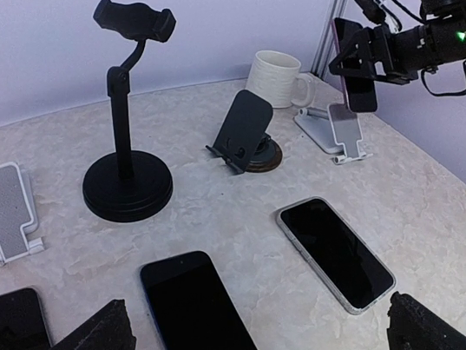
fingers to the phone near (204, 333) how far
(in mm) 169
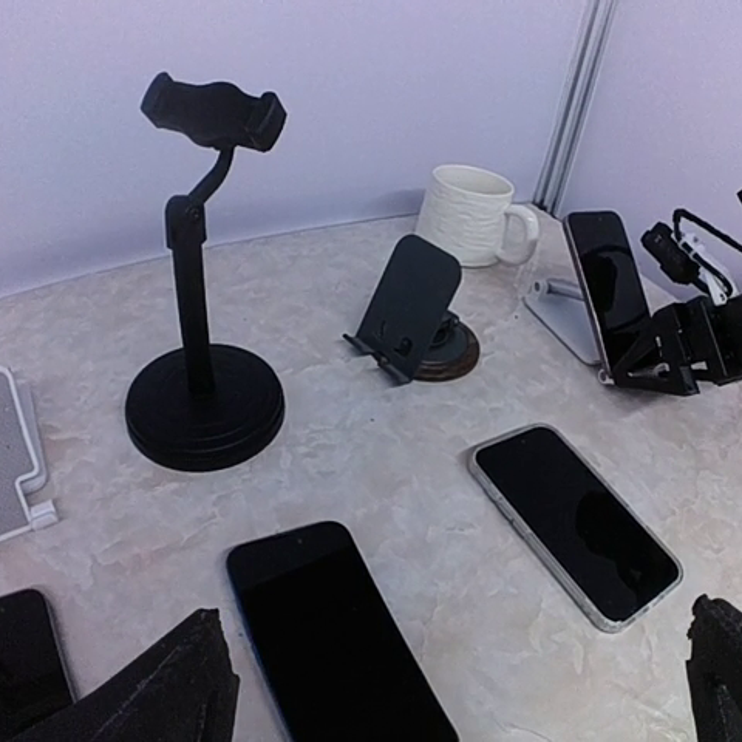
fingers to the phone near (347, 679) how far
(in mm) 169
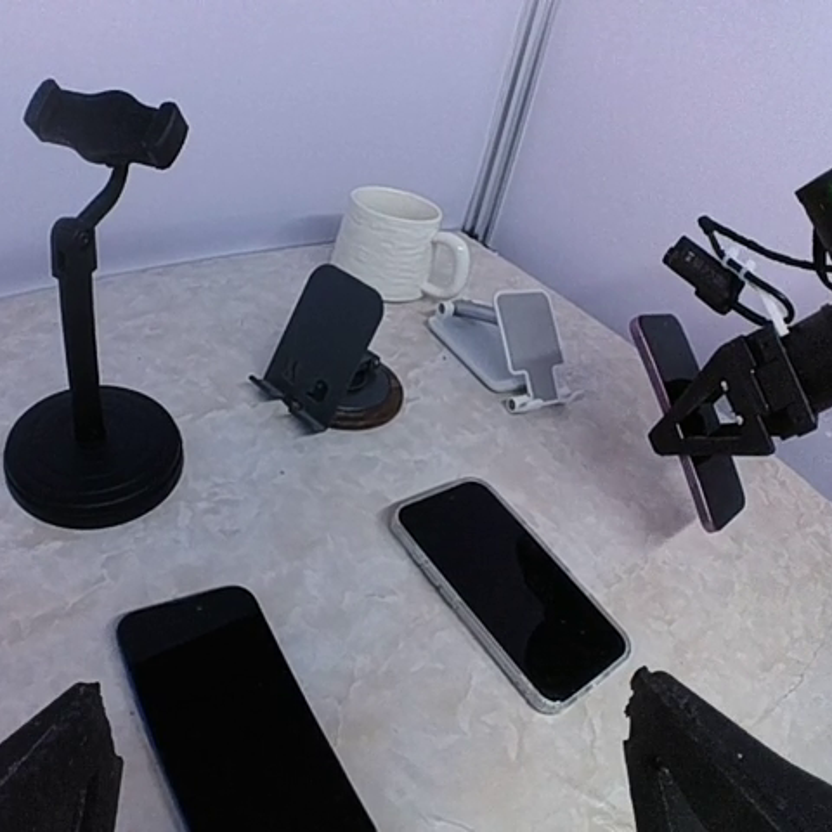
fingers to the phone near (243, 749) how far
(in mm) 169
